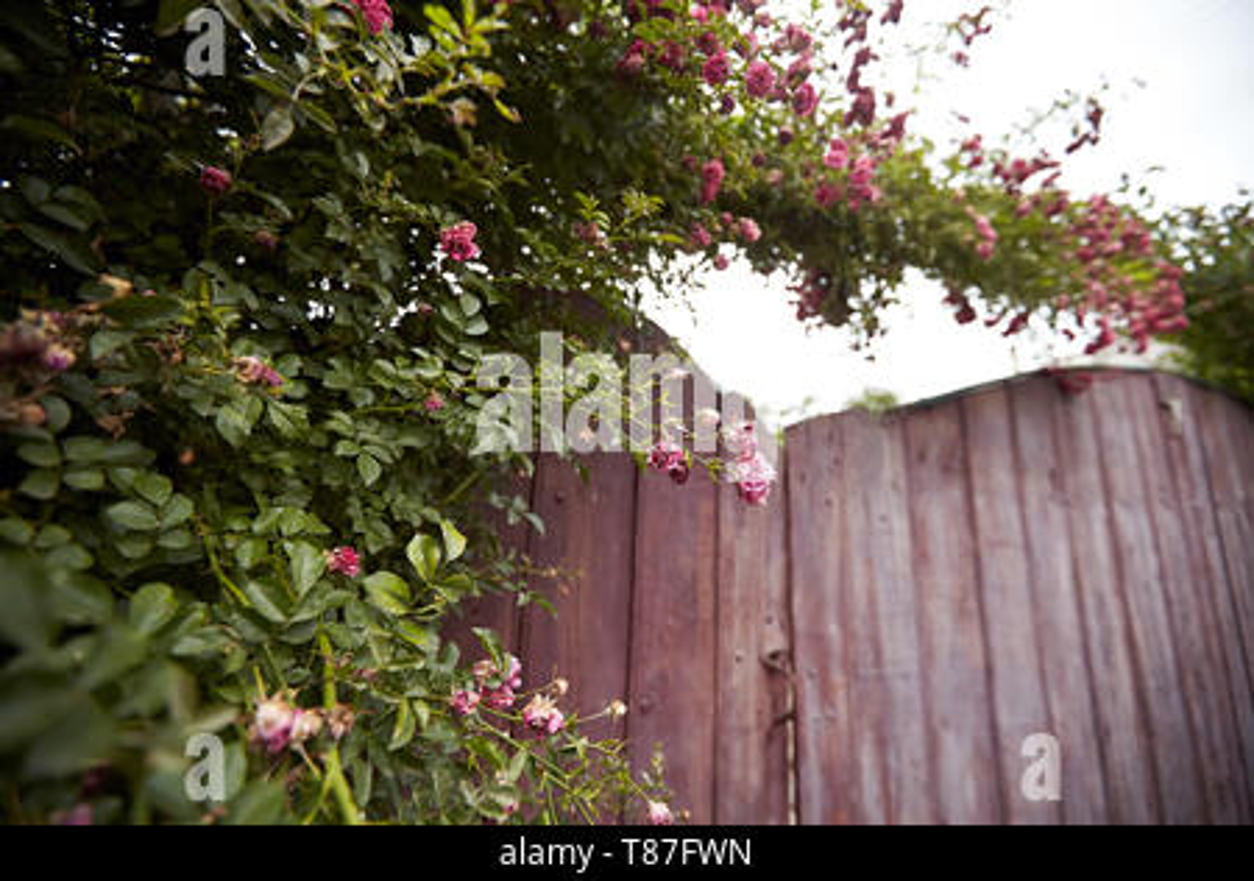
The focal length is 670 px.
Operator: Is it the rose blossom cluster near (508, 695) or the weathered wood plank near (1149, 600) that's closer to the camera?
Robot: rose blossom cluster
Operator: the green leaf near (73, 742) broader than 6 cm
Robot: nope
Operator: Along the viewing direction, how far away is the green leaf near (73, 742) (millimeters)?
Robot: 341
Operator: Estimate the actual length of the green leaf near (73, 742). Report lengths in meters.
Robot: 0.050
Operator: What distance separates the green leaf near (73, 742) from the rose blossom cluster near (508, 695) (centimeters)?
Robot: 34.0
